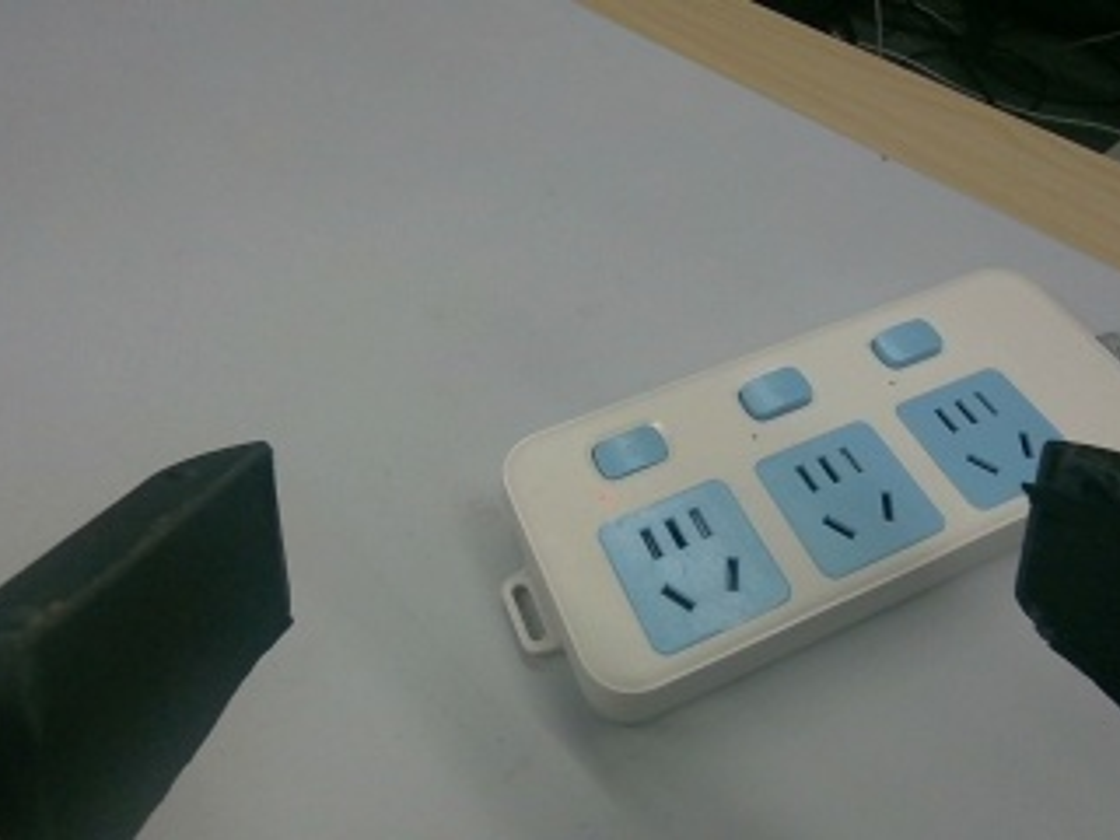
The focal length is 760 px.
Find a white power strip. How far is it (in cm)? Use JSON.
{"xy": [747, 505], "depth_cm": 18.0}
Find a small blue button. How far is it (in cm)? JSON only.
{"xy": [778, 393], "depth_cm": 19.5}
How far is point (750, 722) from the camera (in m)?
0.179
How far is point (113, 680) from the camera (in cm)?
6.4
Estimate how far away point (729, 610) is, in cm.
16.4
